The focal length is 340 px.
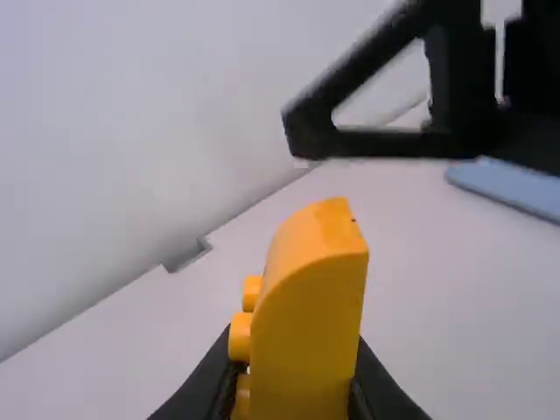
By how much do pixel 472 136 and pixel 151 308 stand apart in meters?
0.394

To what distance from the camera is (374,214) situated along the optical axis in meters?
0.479

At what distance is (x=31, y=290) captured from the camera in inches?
15.51

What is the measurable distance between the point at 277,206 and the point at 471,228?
0.268 meters

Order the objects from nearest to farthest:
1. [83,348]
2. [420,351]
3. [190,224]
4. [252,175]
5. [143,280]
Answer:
[420,351] < [83,348] < [143,280] < [190,224] < [252,175]

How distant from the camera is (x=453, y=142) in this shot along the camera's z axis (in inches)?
4.77

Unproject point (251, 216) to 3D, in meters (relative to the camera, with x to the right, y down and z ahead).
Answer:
(-0.054, 0.005, 0.516)

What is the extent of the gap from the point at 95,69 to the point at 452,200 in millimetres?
466

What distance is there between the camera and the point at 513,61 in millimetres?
117

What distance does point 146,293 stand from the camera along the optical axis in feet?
1.408

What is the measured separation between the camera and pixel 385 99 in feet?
2.199

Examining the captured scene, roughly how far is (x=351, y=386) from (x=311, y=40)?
52.6cm

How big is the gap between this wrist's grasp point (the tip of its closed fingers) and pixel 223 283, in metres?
0.341

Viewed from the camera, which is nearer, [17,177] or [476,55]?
[476,55]

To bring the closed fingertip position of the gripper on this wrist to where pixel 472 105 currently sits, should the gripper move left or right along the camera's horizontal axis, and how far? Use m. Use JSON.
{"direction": "right", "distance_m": 0.064}

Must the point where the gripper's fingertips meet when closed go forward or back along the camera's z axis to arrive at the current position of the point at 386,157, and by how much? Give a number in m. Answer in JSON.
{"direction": "forward", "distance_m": 0.018}

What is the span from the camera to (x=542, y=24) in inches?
4.28

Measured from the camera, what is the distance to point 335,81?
0.098 meters

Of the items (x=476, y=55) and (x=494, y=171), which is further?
(x=494, y=171)

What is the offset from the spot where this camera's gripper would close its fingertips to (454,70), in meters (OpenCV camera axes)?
(0.054, -0.081, 0.016)

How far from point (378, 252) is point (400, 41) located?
35.0 cm

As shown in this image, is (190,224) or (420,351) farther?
(190,224)

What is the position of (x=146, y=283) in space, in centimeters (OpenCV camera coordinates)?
(-18.3, 9.1, 44.2)

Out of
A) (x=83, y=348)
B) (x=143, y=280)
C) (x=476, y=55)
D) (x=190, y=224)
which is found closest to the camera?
(x=476, y=55)

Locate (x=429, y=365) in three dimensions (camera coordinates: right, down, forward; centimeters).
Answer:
(13.0, 14.0, 31.2)

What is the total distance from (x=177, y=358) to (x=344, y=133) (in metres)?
0.332

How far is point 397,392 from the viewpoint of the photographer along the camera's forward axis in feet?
0.190
